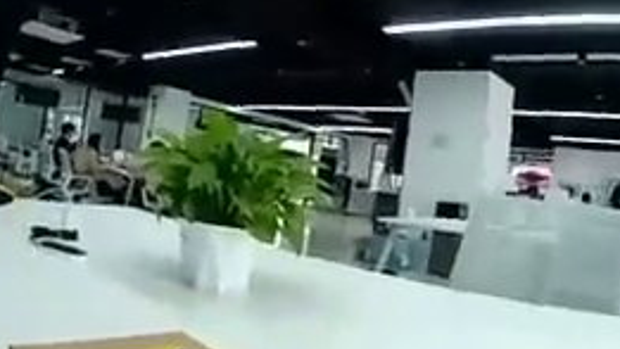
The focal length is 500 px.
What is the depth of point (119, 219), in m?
1.610
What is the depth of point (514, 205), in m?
1.242
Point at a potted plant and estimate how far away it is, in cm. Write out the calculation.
Location: (226, 183)
Endpoints: (180, 217), (313, 173)
Span in pixels = √((313 − 180)² + (217 − 173)²) = 140 px
True span ≈ 26.3 cm
Distance from the camera = focal length × true span ÷ span in pixels = 500 × 26.3 ÷ 140 = 93.9 cm
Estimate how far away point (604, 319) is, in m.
0.909
